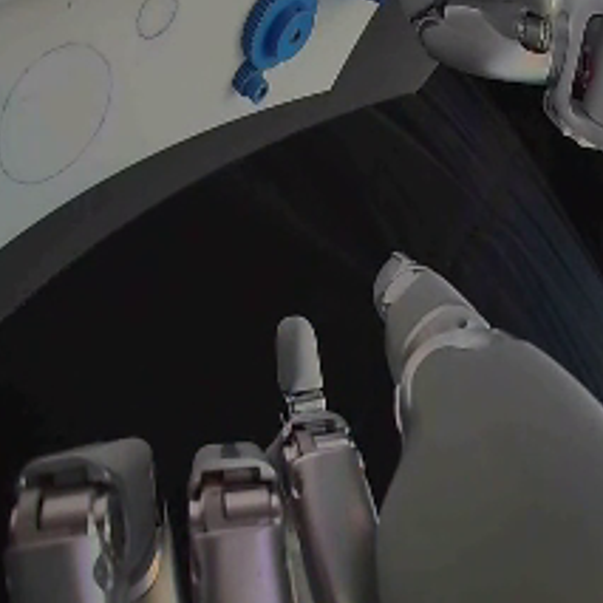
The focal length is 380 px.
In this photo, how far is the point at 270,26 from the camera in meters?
0.249

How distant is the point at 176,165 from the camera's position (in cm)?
33.5

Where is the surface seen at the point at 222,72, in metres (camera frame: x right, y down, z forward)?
(-0.061, -0.132, 0.266)

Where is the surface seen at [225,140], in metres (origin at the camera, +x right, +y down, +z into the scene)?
(-0.076, -0.125, 0.369)

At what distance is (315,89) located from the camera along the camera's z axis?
0.404 m

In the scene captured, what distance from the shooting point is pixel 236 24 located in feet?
0.784

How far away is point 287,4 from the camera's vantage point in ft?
0.797

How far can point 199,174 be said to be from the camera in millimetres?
374

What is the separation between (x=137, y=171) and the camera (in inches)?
11.55

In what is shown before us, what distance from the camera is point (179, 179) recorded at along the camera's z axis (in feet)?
1.160

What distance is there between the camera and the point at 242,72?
10.89 inches
